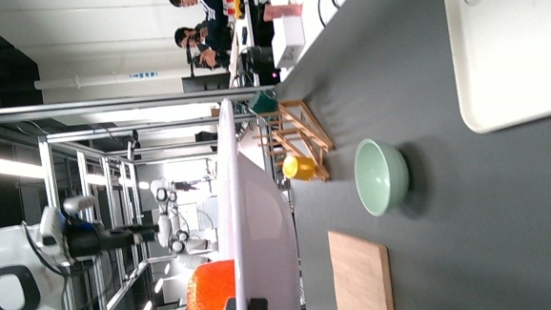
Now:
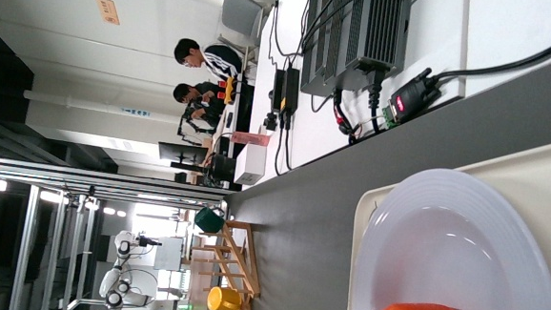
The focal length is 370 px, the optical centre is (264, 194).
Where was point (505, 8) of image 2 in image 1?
out of view
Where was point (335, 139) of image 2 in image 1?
out of view
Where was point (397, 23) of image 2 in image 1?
out of view
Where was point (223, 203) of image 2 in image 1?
hidden
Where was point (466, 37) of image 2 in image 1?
out of view
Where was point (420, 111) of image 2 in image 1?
out of view
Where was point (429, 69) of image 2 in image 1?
out of view
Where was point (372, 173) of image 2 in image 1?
out of view
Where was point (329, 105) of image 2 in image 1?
out of view
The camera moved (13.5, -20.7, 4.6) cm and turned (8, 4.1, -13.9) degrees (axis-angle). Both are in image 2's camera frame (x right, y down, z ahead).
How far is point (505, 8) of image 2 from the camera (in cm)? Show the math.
Same point in image 1: out of view, so can't triangulate
Depth ≈ 30.9 cm
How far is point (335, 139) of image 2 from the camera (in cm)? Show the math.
Same point in image 1: out of view, so can't triangulate
Depth ≈ 63.4 cm
